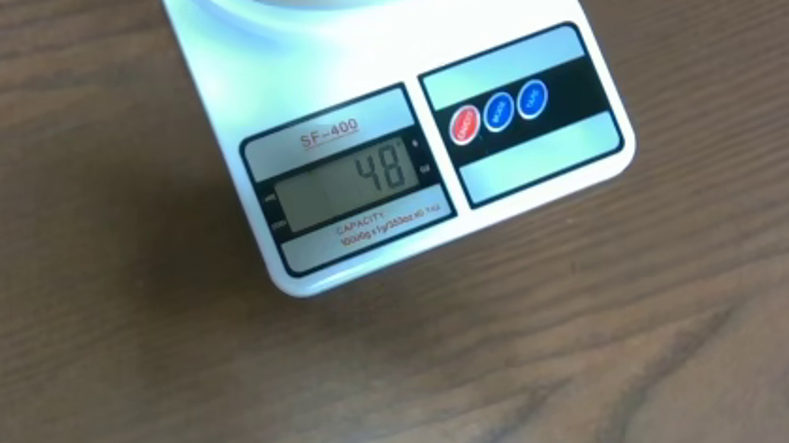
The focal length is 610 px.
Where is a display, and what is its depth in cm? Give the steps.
Location: (358, 180)
Opposite edges: (284, 207), (409, 160)
Span in pixels = √((409 - 284)² + (207 - 160)²) = 134 px
Physical span ≈ 5.0 cm
Depth = focal length × physical span / span in pixels = 610 × 5.0 / 134 = 22.8 cm
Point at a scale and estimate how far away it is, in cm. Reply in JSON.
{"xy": [418, 112], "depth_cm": 23.2}
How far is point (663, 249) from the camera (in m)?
0.244
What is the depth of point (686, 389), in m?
0.235
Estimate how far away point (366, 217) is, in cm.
22.6
